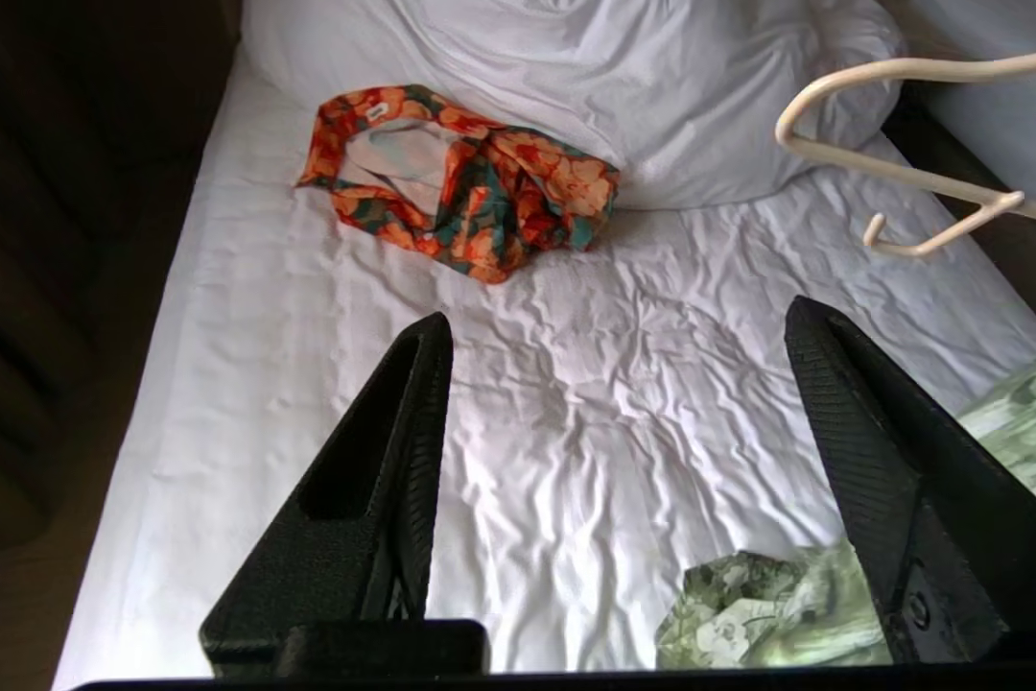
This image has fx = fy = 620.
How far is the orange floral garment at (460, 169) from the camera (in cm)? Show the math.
Physical size ≈ 19.9 cm
Opposite edges: (425, 253), (483, 117)
Size in the image = √((483 - 425)² + (253 - 117)²) = 148 px
Distance = focal length × physical size / size in the image = 620 × 19.9 / 148 = 83.4 cm
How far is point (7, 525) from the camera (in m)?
1.070
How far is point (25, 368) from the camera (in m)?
1.213
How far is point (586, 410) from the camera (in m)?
0.705
